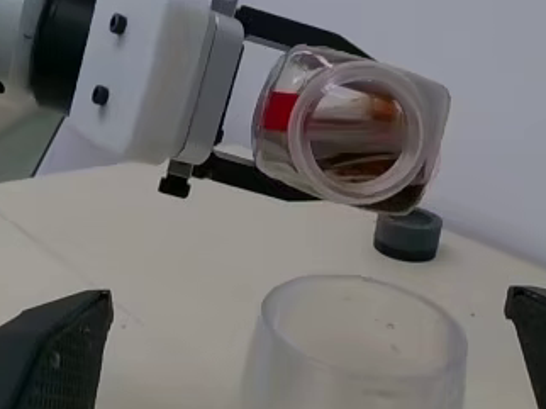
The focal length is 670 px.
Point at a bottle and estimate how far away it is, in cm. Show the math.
Pixel: (348, 128)
Endpoints: (256, 106), (438, 153)
Apparent size = √((438 - 256)² + (153 - 106)²) = 188 px
Actual size ≈ 5.6 cm
Depth = focal length × actual size / apparent size = 670 × 5.6 / 188 = 20.0 cm
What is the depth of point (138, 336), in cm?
48.1
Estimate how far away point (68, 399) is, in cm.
8.1
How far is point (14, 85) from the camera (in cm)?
24.4
